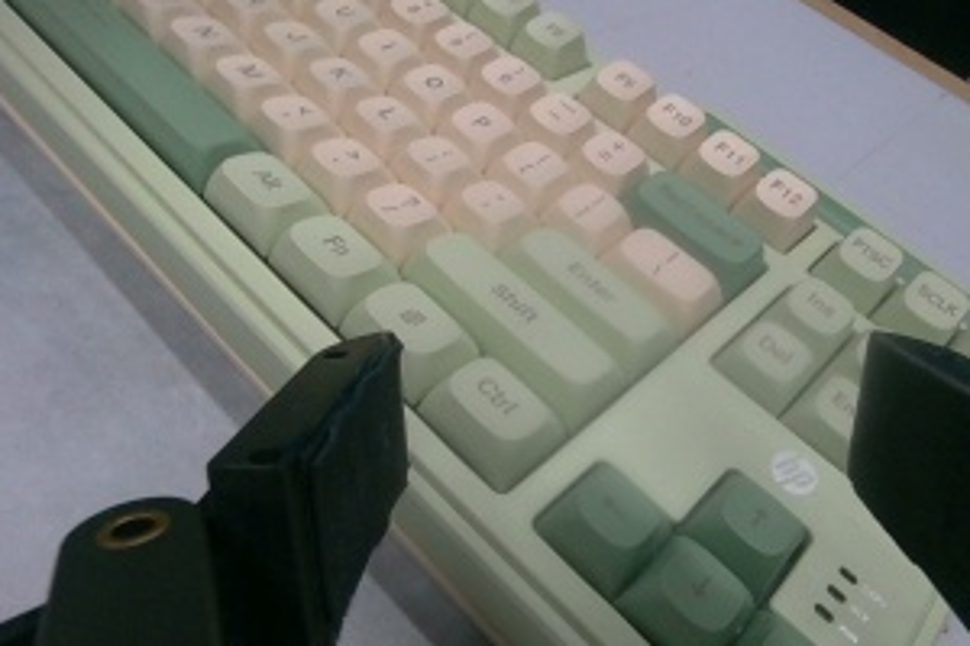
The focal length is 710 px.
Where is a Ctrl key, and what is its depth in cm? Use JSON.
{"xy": [483, 411], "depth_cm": 12.6}
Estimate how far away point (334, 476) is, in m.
0.072
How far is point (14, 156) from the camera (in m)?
0.170
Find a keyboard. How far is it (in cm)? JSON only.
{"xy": [366, 150], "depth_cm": 16.2}
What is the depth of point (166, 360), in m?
0.147
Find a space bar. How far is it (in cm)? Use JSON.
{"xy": [143, 85], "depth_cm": 15.7}
